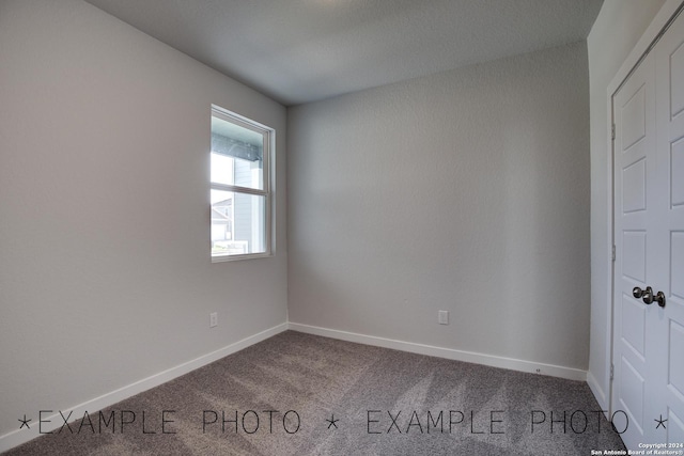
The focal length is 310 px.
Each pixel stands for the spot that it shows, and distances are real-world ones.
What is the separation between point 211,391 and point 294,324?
1446 mm

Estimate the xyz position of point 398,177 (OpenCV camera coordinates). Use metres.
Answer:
(0.55, -0.49, 3.05)

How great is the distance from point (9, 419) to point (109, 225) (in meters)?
1.13

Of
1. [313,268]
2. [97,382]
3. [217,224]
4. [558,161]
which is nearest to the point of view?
[97,382]

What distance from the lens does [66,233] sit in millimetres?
1877

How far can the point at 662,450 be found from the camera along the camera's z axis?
128 centimetres

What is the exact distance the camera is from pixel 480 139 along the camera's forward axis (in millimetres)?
2688

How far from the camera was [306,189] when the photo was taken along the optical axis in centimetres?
356

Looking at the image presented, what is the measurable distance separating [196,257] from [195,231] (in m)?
0.22

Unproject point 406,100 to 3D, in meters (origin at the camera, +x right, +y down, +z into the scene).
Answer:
(0.62, -1.21, 3.00)

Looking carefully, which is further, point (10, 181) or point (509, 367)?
point (509, 367)

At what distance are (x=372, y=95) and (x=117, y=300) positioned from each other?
9.13 feet

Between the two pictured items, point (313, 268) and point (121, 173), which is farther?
point (313, 268)

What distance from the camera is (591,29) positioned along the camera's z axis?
2207mm

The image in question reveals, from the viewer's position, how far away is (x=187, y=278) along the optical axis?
2.57 meters

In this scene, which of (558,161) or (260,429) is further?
(558,161)

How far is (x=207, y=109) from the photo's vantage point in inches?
107

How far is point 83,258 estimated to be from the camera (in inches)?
76.9

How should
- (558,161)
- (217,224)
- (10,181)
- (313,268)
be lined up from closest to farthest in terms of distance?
(10,181)
(558,161)
(217,224)
(313,268)

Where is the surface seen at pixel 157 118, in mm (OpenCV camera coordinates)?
(-1380, -824, 2348)

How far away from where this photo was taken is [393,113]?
3.06m

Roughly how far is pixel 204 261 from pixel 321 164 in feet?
5.13

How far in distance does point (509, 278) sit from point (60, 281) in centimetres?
314
